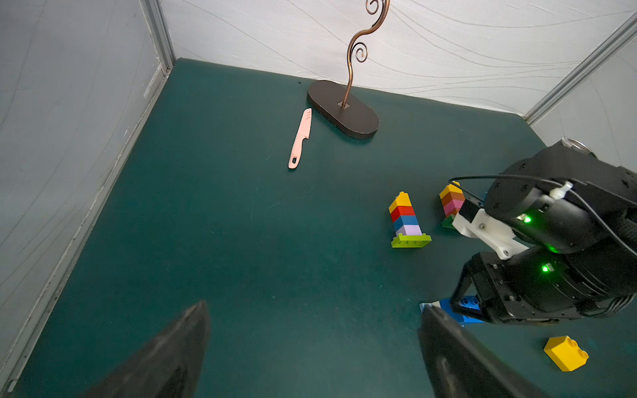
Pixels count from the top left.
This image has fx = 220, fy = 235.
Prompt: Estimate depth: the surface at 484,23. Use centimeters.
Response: 56.8 centimeters.

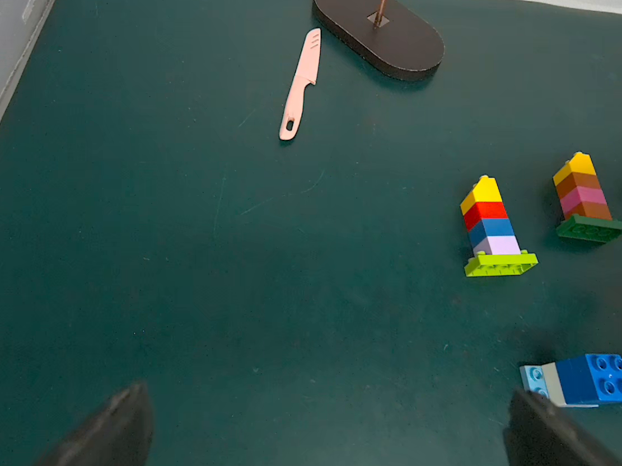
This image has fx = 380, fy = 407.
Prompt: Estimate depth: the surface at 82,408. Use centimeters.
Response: 31.0 centimeters.

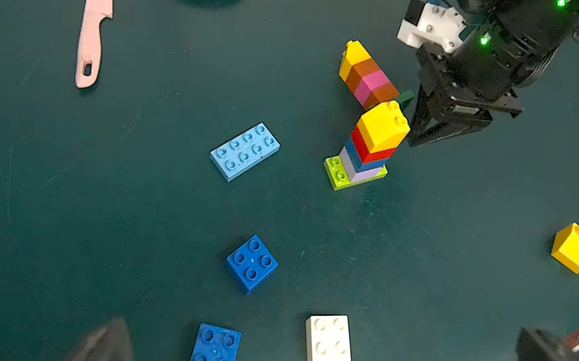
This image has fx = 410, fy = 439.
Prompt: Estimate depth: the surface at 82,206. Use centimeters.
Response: 37.0 centimeters.

